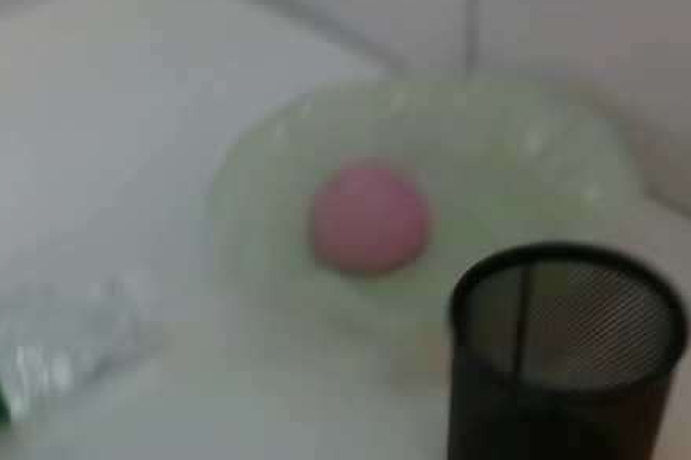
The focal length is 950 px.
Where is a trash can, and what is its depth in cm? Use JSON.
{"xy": [570, 332], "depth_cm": 38.5}
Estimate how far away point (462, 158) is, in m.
0.545
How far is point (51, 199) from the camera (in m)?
0.609
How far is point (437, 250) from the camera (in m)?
0.512
